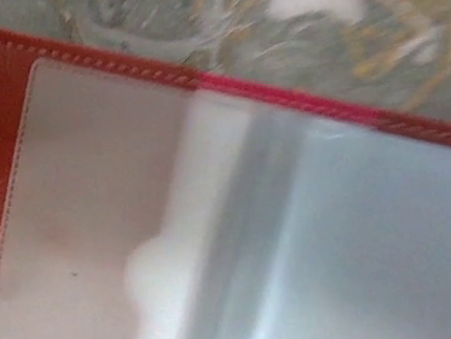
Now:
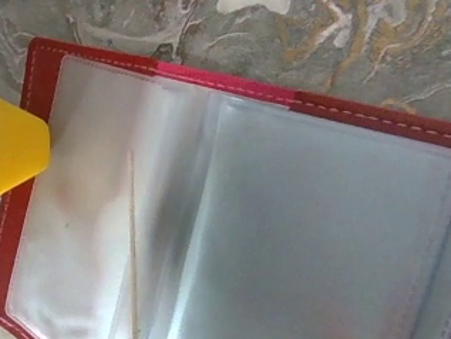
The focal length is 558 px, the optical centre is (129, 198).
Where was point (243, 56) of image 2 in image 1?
[305, 68]
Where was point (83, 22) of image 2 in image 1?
[85, 20]
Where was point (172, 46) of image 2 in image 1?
[211, 53]
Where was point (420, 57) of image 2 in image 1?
out of view
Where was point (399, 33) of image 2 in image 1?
out of view
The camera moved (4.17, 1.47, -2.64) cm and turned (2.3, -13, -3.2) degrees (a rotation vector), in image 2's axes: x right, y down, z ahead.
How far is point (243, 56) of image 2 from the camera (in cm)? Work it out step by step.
Same point in image 1: (305, 68)
Lens distortion: small
Corrected for the turn = (305, 68) rotated by (-2.3, 13, 3.2) degrees = (463, 94)
Shift in x = 463 − 243 = 220 px
Pixels from centre = 463 − 129 = 334 px
Depth = (focal length × move right − pixels from centre × move ahead) ÷ shift = (558 × 4.17 − 334 × (-2.64)) ÷ 220 = (2326.86 − (-881.76)) ÷ 220 = 3208.62 ÷ 220 = 14.6 cm
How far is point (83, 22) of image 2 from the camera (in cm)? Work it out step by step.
Same point in image 1: (85, 20)
Lens distortion: small
Corrected for the turn = (85, 20) rotated by (-2.3, 13, 3.2) degrees = (221, 44)
Shift in x = 221 − 83 = 138 px
Pixels from centre = 221 − 129 = 92 px
Depth = (focal length × move right − pixels from centre × move ahead) ÷ shift = (558 × 4.17 − 92 × (-2.64)) ÷ 138 = (2326.86 − (-242.88)) ÷ 138 = 2569.74 ÷ 138 = 18.6 cm
